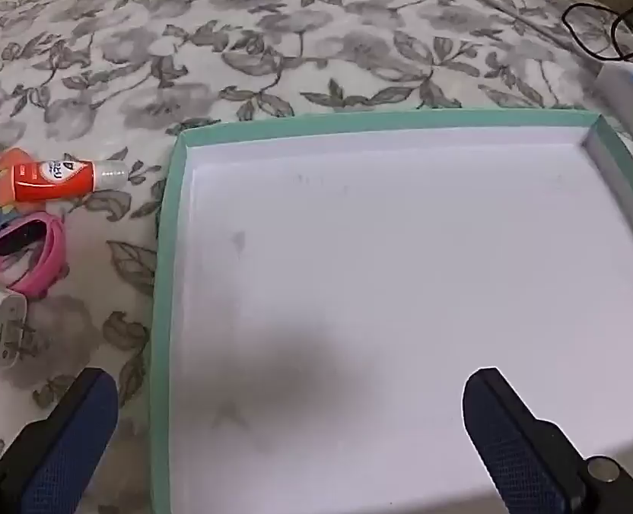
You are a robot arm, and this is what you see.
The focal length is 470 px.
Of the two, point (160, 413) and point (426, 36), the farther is point (426, 36).
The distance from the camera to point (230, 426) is 20 cm.
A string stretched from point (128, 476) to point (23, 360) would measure 9 cm.
